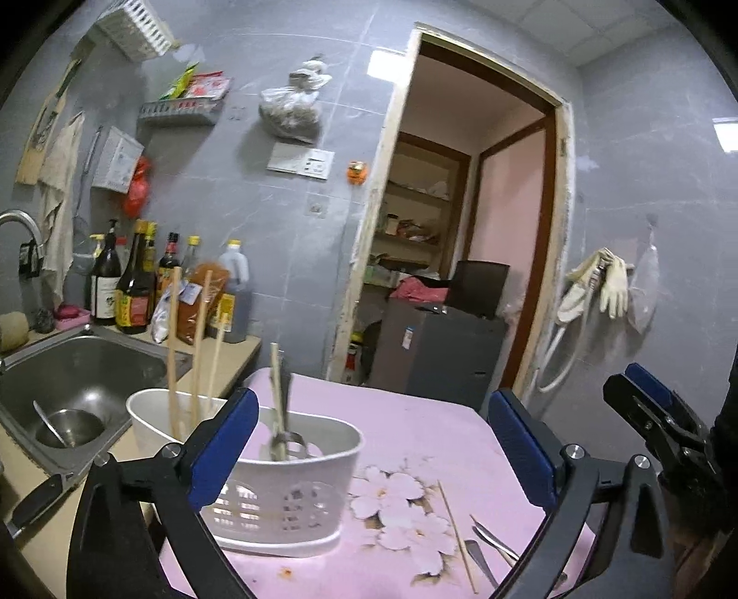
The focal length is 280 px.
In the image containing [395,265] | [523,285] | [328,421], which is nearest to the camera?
[328,421]

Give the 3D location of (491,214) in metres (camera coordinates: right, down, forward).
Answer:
(0.792, -0.635, 1.669)

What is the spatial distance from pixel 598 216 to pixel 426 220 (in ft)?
4.756

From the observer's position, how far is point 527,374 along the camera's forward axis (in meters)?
0.937

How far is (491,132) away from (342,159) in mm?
1679

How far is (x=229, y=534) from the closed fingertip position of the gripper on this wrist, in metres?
0.189

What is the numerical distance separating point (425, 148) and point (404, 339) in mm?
1530

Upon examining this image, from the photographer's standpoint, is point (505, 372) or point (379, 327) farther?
point (379, 327)

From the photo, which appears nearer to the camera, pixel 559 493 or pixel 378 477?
pixel 559 493

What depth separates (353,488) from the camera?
29.0 centimetres

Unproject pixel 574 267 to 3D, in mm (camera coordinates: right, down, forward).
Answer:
(789, -170, 877)

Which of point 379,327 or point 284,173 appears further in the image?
point 379,327

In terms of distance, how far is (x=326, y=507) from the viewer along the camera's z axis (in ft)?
0.593

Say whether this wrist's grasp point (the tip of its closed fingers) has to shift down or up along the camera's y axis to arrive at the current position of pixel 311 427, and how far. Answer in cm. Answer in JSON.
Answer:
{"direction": "down", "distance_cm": 6.5}

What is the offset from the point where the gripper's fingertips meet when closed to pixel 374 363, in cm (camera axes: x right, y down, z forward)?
(2.2, 28.1, 154.8)

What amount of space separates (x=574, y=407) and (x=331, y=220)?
1.030 m

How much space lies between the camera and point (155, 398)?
0.582 feet

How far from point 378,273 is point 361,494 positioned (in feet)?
5.980

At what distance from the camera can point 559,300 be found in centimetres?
89.1

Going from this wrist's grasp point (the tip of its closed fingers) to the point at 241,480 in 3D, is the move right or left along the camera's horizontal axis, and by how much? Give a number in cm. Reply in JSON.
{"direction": "left", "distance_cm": 8.5}

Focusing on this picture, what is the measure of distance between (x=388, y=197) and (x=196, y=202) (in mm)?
1636

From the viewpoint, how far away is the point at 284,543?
0.170 m

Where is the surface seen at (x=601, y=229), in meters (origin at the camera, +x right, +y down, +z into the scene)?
(0.879, -0.311, 0.776)

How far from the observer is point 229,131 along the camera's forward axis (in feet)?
2.066

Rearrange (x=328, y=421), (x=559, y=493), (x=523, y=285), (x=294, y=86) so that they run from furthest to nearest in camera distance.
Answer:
(x=523, y=285) → (x=294, y=86) → (x=328, y=421) → (x=559, y=493)

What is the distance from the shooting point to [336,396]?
515mm

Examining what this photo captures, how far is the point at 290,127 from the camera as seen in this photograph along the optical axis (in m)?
0.599
